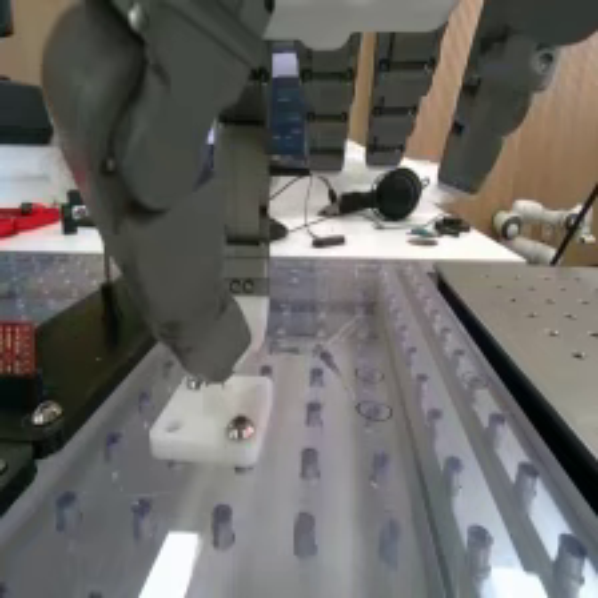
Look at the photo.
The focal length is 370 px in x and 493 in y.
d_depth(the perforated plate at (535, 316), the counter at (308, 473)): 11.8 cm
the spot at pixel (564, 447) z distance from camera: 15.0 cm
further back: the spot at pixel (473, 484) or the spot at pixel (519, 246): the spot at pixel (519, 246)
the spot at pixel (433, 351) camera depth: 19.6 cm
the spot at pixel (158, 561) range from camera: 9.8 cm
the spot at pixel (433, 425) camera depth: 14.5 cm
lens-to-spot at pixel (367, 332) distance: 21.9 cm
